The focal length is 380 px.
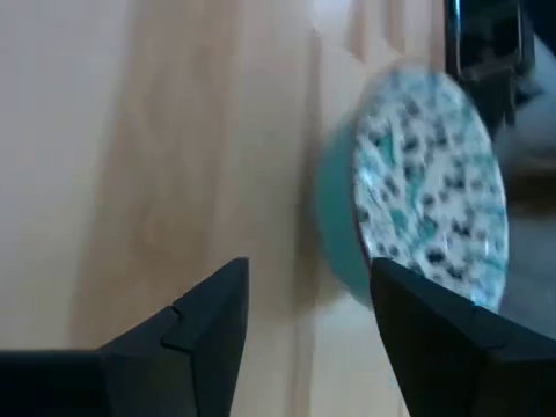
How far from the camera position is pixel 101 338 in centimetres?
12.0

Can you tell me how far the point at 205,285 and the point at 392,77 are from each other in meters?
0.113

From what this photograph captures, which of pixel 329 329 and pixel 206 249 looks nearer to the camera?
pixel 206 249

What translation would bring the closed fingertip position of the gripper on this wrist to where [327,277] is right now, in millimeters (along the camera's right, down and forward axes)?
(14, 14, 77)

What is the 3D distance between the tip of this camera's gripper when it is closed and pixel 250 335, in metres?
0.060

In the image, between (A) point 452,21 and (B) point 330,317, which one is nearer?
(B) point 330,317

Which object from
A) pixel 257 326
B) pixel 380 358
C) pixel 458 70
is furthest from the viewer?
pixel 458 70

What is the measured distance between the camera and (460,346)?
0.208ft

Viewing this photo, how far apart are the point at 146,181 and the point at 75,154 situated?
24mm

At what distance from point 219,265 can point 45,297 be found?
0.060 m

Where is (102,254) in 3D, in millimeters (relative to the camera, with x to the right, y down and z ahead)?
(-58, 15, 124)

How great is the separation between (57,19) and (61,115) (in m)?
0.033

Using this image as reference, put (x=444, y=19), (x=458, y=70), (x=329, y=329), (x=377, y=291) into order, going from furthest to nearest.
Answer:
(x=444, y=19) → (x=458, y=70) → (x=329, y=329) → (x=377, y=291)

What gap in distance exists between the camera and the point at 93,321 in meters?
0.120

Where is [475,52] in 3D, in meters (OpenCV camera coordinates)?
(0.145, -0.114, 0.274)

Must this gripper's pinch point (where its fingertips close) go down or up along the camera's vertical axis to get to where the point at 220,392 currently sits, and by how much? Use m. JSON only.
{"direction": "down", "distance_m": 0.017}

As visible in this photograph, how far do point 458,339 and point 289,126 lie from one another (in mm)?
137

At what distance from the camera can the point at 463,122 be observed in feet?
0.610

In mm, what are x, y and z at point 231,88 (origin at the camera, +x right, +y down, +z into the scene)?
(-21, -53, 165)

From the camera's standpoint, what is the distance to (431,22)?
29.1 cm

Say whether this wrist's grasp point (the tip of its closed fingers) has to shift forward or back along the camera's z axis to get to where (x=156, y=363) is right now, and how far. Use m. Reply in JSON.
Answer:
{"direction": "back", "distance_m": 0.063}

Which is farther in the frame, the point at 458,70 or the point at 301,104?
the point at 458,70

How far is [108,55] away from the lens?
0.134 m

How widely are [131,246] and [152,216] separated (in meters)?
0.013

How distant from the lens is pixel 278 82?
0.183 m

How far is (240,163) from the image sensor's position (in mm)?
163

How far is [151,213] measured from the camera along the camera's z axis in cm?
13.6
